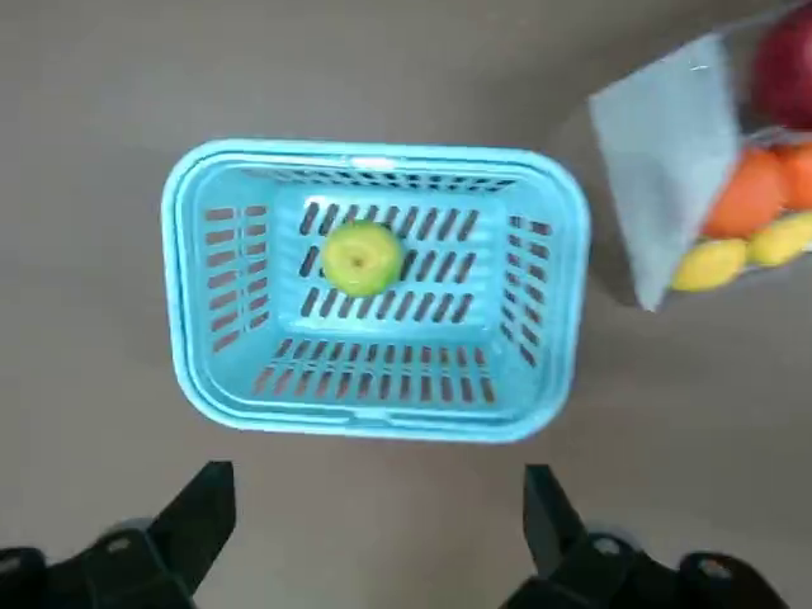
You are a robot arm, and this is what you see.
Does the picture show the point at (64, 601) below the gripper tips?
Yes.
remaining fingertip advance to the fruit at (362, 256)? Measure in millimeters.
About 338 millimeters.
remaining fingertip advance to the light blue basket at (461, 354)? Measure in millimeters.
About 382 millimeters.
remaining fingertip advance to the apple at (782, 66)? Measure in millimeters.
About 156 millimeters.
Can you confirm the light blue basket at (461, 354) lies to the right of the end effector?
Yes.
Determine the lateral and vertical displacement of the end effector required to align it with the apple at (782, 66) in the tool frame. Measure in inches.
Right by 9 inches, up by 7 inches.
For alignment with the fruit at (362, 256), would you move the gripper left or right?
Left.
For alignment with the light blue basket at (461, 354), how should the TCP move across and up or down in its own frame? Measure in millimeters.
Right by 60 millimeters, down by 45 millimeters.
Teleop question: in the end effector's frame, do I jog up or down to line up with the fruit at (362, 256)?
Up.
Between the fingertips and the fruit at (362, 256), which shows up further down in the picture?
The fingertips.
